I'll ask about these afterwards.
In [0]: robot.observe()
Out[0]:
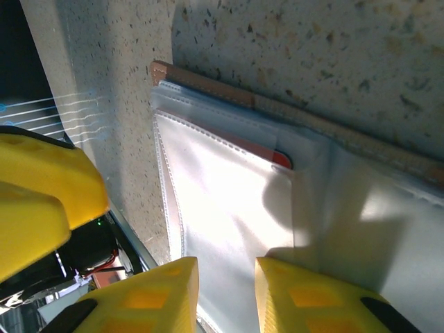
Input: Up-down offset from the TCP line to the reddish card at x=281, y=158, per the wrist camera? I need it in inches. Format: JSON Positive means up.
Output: {"up_in": 1.8}
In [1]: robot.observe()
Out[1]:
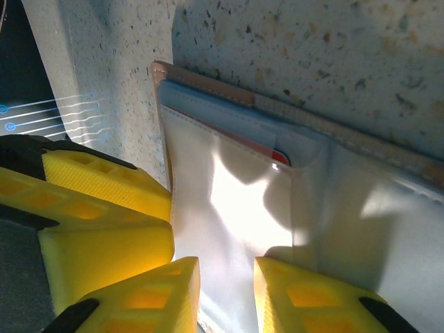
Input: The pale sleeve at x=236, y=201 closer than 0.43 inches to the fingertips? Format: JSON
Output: {"answer": false}
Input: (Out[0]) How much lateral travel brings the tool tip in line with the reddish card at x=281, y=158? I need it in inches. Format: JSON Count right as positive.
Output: {"right_in": 0.5}
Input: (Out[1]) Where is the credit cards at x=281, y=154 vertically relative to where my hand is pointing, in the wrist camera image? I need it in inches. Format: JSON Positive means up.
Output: {"up_in": 1.7}
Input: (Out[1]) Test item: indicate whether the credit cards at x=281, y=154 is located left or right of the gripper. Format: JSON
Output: {"answer": "right"}
